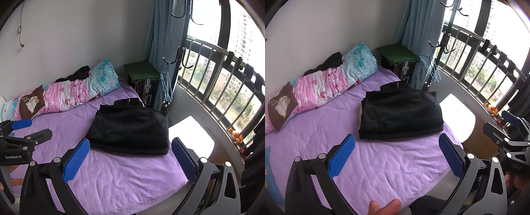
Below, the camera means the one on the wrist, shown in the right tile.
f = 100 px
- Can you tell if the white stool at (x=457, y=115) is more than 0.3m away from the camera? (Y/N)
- Y
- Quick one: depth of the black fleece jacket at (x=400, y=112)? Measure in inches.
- 26in
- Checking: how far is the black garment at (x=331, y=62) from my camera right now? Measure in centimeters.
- 84cm
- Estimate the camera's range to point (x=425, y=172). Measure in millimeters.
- 531mm
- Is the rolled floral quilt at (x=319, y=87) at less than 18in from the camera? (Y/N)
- N
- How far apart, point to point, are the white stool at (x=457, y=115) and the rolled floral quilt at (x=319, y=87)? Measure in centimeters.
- 127cm
